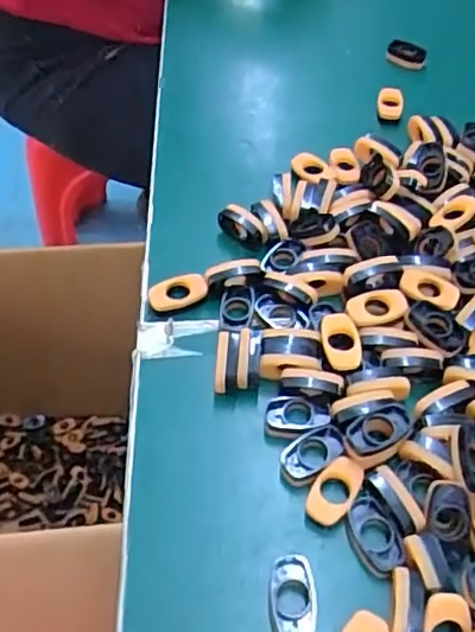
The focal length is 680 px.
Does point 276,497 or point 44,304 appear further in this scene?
point 44,304

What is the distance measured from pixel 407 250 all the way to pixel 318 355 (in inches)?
3.50

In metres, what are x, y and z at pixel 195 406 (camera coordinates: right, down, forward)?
(-0.021, 0.046, 0.355)

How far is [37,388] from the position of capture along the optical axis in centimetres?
103.6

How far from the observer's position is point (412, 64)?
0.55 meters

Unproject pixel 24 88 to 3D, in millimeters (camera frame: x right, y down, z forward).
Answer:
(-262, -281, 845)

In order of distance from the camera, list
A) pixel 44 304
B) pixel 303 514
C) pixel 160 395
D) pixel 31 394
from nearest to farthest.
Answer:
pixel 303 514, pixel 160 395, pixel 44 304, pixel 31 394

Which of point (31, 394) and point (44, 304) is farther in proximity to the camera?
point (31, 394)

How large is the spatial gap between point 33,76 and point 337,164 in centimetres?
52.9

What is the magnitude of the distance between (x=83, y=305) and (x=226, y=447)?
59.5cm

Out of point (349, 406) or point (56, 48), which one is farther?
point (56, 48)

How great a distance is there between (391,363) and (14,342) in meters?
0.71

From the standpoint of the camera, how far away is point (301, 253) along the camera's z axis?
0.40 m

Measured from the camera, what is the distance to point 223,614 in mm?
294

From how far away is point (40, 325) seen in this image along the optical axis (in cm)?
92.8

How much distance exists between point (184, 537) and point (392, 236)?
20.7 centimetres

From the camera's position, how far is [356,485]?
1.041 feet

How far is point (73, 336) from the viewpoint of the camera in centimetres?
94.6

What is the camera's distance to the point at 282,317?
1.254ft

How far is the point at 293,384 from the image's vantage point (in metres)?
0.34

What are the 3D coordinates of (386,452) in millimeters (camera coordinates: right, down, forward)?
(70, 64, 321)

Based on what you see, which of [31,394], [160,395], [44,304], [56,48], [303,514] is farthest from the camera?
[31,394]
